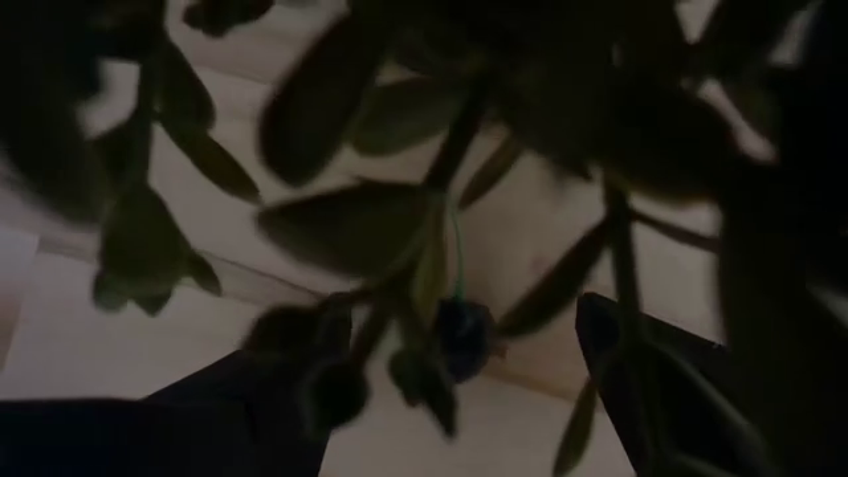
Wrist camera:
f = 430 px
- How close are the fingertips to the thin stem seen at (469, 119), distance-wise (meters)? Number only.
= 0.06
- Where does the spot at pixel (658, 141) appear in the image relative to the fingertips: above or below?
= above
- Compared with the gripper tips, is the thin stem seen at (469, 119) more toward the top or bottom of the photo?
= top
